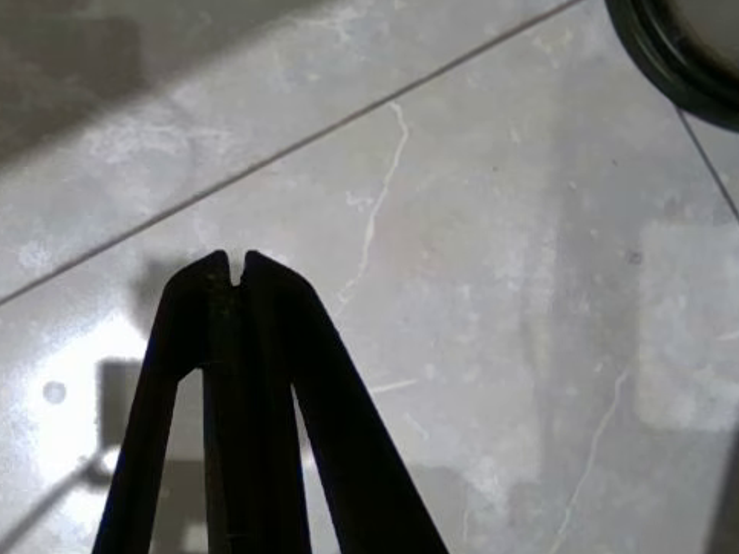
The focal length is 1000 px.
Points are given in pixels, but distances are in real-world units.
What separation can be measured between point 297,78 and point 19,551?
352 mm

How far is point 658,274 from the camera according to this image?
2.283 feet

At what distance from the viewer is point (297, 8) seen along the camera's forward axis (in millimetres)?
670

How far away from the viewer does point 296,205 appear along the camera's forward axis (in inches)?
25.70

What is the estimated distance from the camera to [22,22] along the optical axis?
2.068ft

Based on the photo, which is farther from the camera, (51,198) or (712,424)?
(712,424)

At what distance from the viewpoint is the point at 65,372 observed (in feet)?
1.995

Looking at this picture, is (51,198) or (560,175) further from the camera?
(560,175)

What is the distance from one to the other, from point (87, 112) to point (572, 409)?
36.5 cm

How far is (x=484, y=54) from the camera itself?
69.1 centimetres

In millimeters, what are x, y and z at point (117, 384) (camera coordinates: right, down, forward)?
(-158, 68, 612)

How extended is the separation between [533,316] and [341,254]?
0.128 m

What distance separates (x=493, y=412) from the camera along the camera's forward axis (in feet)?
2.176

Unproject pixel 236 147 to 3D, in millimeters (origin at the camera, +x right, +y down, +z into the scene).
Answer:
(-87, -83, 649)

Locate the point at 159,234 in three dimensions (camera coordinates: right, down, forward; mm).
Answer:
(-134, -27, 632)

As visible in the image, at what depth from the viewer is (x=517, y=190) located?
2.243ft

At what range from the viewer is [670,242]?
0.700 meters

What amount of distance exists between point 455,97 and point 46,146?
26.7 cm

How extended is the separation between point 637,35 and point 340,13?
0.624ft

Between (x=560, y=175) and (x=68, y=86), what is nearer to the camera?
(x=68, y=86)

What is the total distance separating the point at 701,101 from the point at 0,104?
45.0 cm
